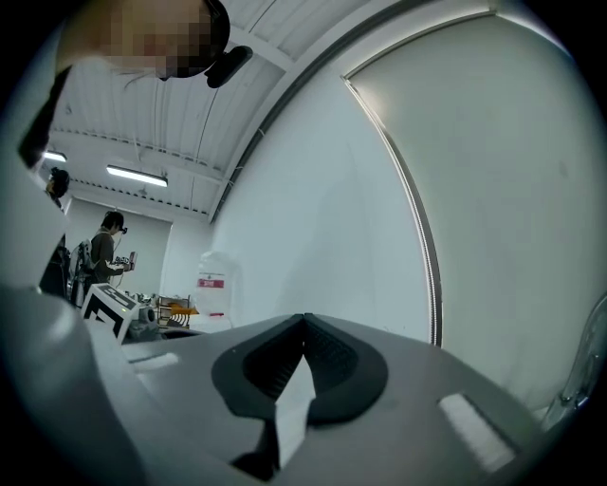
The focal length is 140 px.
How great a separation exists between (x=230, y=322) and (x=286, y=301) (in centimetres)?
74.6

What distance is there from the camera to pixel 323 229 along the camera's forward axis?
1.348 feet

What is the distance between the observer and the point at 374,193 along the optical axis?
0.306 m

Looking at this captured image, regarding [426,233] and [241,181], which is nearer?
[426,233]

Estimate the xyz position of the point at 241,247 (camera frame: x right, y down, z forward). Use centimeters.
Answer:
(-47.4, 4.1, 102.2)

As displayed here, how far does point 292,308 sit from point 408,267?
1.180ft

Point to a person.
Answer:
[107, 250]

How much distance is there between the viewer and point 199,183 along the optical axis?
2.332 meters

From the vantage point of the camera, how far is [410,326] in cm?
19.7

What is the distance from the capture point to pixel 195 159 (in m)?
1.792

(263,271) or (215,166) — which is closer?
(263,271)

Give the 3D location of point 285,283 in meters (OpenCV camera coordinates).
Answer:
(-0.067, 0.149, 0.500)

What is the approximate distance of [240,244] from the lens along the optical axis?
1.050 meters

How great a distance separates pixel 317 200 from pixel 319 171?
0.403 feet

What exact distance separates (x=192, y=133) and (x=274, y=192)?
1901 mm

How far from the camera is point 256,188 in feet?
3.465

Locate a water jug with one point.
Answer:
(213, 280)

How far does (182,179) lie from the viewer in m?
2.141

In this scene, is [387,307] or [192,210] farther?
[192,210]
